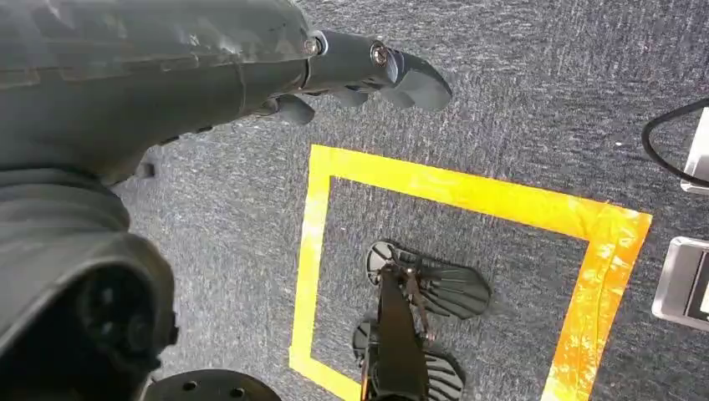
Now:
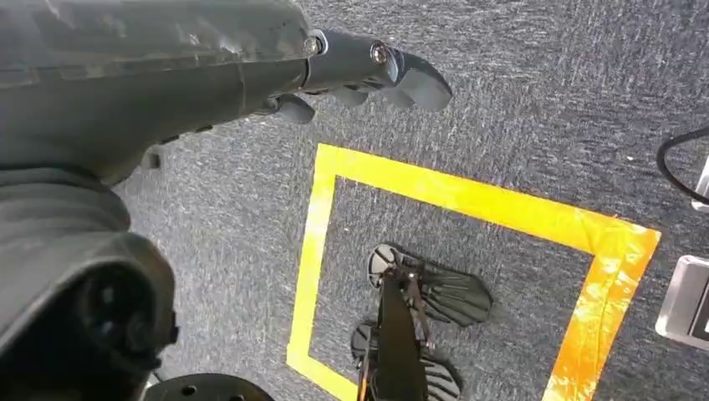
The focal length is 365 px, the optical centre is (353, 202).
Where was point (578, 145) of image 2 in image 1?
[568, 134]
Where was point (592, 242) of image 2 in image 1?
[586, 229]
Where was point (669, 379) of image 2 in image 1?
[668, 361]
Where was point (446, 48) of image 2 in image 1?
[433, 44]
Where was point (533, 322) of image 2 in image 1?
[532, 312]
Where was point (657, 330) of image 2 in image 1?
[654, 312]
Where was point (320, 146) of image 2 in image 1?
[314, 147]
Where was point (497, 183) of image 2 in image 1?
[490, 175]
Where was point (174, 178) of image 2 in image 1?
[169, 186]
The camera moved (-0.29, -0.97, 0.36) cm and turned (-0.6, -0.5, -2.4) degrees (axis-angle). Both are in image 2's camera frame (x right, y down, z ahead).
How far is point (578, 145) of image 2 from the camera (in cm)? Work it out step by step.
In image 1: (568, 134)
Lens distortion: small
Without the rotation = (568, 134) rotated by (0.6, 0.5, 2.4) degrees = (575, 139)
Shift in y = 139 − 145 = -6 px, too small to triangulate
Depth ≈ 50.7 cm
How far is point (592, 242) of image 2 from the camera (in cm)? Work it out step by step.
In image 1: (586, 229)
Lens distortion: small
Without the rotation = (586, 229) rotated by (0.6, 0.5, 2.4) degrees = (589, 235)
Shift in y = 235 − 242 = -7 px, too small to triangulate
Depth ≈ 51.1 cm
